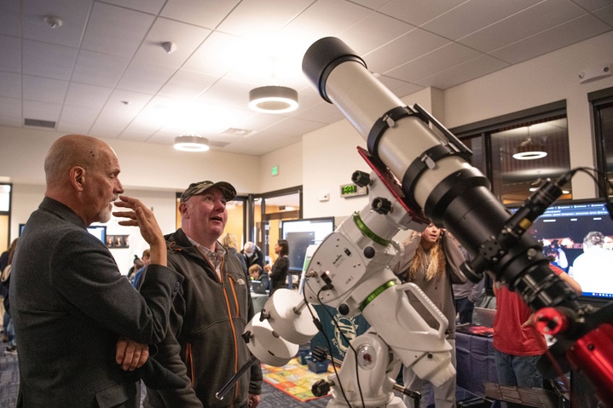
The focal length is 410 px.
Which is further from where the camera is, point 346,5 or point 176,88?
point 176,88

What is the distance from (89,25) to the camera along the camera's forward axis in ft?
10.7

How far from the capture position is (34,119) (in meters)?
5.81

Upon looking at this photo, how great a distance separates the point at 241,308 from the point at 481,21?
3021mm

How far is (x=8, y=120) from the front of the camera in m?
5.82

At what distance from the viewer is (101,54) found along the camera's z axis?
3782mm

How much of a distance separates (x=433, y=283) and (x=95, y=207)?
84.4 inches

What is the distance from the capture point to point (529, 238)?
0.68 m

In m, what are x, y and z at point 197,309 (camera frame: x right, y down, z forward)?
(-0.39, 0.37, 1.44)

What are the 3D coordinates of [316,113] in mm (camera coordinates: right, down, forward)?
(140, -1247, 5639)

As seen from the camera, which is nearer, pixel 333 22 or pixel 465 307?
pixel 333 22

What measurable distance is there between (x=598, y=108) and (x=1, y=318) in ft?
26.1

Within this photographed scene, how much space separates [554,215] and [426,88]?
235cm

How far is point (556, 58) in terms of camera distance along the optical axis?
3.80 metres

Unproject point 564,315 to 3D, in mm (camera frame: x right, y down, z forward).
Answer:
(378, 164, 600)

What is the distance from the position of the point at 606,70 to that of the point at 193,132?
5.27 m

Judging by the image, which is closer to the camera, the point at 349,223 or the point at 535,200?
the point at 535,200

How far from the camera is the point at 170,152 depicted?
744 centimetres

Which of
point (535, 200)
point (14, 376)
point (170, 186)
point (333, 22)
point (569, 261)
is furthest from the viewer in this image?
point (170, 186)

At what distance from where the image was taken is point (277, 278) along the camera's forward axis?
5.33 m

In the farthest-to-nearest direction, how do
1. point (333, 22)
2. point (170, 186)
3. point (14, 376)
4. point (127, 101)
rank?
point (170, 186)
point (127, 101)
point (14, 376)
point (333, 22)

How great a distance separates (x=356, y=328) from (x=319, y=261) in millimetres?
2731

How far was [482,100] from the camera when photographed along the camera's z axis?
14.4 ft
